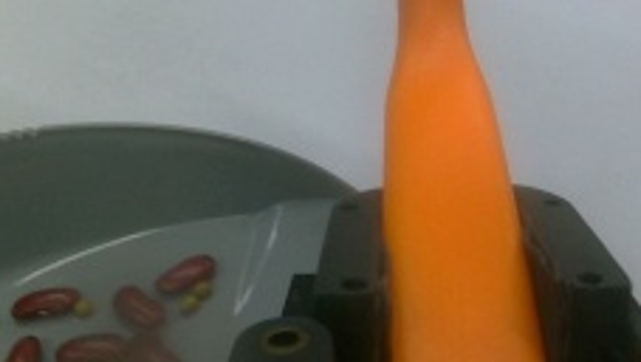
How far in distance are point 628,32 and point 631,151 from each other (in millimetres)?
85

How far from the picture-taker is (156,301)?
169mm

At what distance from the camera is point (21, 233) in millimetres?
179

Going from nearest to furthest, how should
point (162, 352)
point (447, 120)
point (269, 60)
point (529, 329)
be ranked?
point (529, 329) → point (447, 120) → point (162, 352) → point (269, 60)

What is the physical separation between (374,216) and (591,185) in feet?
0.384

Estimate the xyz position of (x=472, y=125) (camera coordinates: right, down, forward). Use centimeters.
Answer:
(3.2, -1.2, 12.8)

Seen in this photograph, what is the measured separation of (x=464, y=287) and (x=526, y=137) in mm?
141

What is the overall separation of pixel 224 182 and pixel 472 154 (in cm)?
9.4

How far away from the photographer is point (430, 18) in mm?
166

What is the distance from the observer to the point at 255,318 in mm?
164

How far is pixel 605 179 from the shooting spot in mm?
195

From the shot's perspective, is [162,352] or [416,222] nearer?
[416,222]

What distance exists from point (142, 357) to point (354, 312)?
0.317ft

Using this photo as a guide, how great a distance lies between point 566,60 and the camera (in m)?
0.247

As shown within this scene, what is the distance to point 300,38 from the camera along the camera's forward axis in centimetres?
26.9

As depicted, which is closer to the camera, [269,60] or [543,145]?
[543,145]

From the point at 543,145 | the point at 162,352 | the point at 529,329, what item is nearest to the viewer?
the point at 529,329

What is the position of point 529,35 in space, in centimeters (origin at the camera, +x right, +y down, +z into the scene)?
(9.2, -6.4, 26.3)

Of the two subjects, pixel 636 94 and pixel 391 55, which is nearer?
pixel 636 94

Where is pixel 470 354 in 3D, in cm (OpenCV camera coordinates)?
(2.0, 2.3, 7.9)

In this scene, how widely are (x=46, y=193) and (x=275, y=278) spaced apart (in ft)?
0.222

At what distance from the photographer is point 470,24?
27.2 centimetres

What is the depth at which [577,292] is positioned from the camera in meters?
0.073
